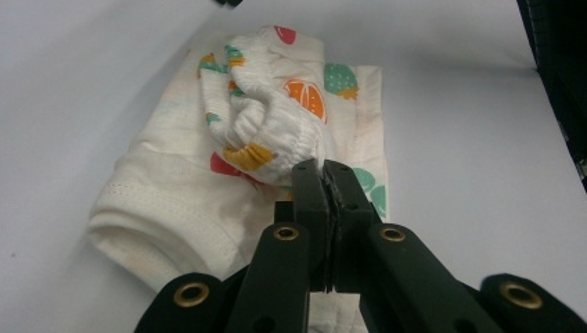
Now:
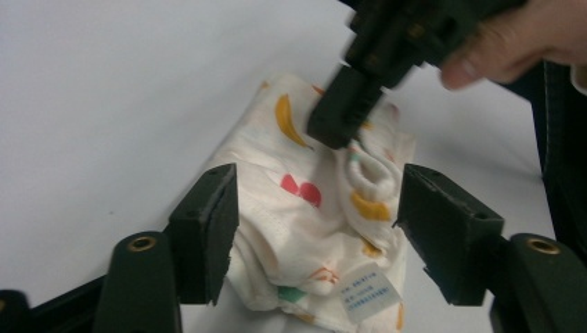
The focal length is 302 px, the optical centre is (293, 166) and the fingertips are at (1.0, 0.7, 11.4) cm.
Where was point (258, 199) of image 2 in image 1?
[175, 195]
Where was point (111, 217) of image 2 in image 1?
[13, 260]
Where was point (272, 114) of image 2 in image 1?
[193, 79]
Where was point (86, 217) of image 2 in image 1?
out of view
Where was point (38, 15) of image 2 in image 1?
out of view
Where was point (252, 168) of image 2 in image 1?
[166, 158]
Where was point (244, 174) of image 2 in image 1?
[155, 168]
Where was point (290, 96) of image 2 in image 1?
[214, 54]
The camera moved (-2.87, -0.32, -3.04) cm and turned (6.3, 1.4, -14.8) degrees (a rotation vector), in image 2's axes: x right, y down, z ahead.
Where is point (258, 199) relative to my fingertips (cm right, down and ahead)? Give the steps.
In image 1: (175, 195)
Lens distortion: small
Without the rotation = (175, 195) rotated by (-6.3, -1.4, 14.8) degrees = (157, 196)
Parallax in x = 157 - 258 = -101 px
Pixels from centre = 157 - 293 = -136 px
Depth = (focal length * move right - pixels from centre * move ahead) / parallax = (302 * (-2.87) - (-136) * (-3.04)) / (-101) = (-866.74 - 413.44) / (-101) = -1280.18 / (-101) = 12.7 cm
Right of the camera = (x - centre x) * depth / focal length = (258 - 293) * 12.7 / 302 = -1.5 cm
Down from the camera = (y - centre y) * depth / focal length = (199 - 166) * 12.7 / 302 = 1.4 cm
Offset = (right, down, depth) - fingertips = (-1.5, 1.4, 12.7) - (1.0, 0.7, 11.4) = (-2.5, 0.7, 1.3) cm
If I closed now, would that point be between the fingertips? maybe
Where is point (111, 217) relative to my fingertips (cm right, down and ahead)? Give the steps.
In image 1: (13, 260)
Lens distortion: small
Without the rotation = (13, 260) rotated by (-6.3, -1.4, 14.8) degrees = (-29, 219)
Parallax in x = -29 - 111 = -140 px
Pixels from centre = -29 - 293 = -322 px
Depth = (focal length * move right - pixels from centre * move ahead) / parallax = (302 * (-2.87) - (-322) * (-3.04)) / (-140) = (-866.74 - 978.88) / (-140) = -1845.62 / (-140) = 13.2 cm
Right of the camera = (x - centre x) * depth / focal length = (111 - 293) * 13.2 / 302 = -8.0 cm
Down from the camera = (y - centre y) * depth / focal length = (217 - 166) * 13.2 / 302 = 2.2 cm
Offset = (right, down, depth) - fingertips = (-8.0, 2.2, 13.2) - (1.0, 0.7, 11.4) = (-9.0, 1.5, 1.8) cm
If I closed now, would that point be between the fingertips? no
